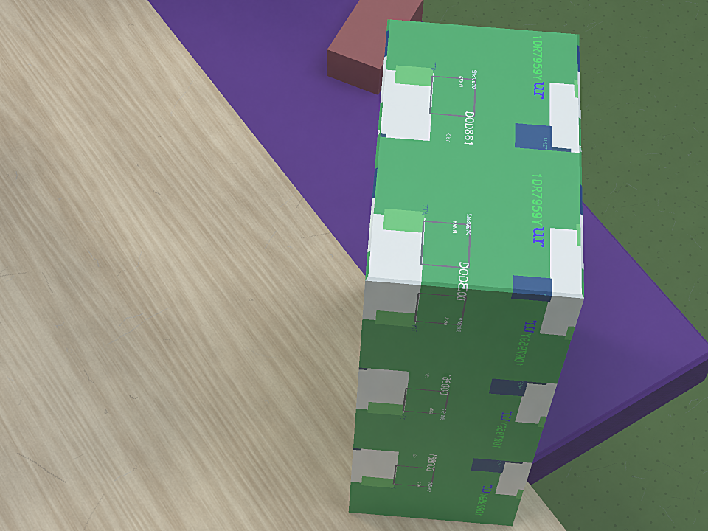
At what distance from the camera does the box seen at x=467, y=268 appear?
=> 39.4 cm
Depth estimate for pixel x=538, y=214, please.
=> 40.6 cm
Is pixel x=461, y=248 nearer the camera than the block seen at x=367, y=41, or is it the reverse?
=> Pixel x=461, y=248
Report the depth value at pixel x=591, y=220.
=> 60.7 cm
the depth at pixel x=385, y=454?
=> 48.1 cm
